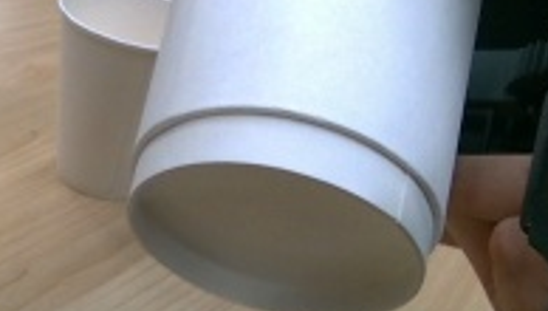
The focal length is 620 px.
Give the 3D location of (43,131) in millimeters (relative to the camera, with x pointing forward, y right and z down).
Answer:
(402, -158, -16)

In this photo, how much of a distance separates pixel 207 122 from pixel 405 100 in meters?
0.038

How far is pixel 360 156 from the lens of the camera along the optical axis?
0.117 metres

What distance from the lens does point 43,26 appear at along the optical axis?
0.541 metres

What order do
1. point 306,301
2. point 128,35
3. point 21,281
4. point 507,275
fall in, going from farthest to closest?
point 128,35 → point 21,281 → point 507,275 → point 306,301

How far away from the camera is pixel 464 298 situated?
1.324 feet

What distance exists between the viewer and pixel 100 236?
33.7cm

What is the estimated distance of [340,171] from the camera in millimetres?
114

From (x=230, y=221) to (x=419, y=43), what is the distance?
0.175ft

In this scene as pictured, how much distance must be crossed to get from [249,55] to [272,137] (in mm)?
19

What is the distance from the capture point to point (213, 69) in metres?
0.124

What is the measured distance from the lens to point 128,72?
12.20 inches

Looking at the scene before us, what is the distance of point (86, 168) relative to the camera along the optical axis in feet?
1.153

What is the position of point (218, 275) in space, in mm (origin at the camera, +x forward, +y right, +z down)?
(148, -14, 28)

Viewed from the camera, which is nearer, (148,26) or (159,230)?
(159,230)

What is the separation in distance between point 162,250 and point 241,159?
0.039 meters

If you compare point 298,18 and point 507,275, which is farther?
point 507,275

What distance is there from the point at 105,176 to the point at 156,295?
8.0 cm

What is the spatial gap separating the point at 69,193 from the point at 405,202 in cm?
27.9

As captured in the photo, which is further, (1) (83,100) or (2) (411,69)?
(1) (83,100)

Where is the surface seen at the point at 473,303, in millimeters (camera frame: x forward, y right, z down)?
(401, 116, 88)

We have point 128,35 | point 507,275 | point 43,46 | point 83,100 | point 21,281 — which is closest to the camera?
point 507,275

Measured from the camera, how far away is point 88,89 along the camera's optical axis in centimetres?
32.0
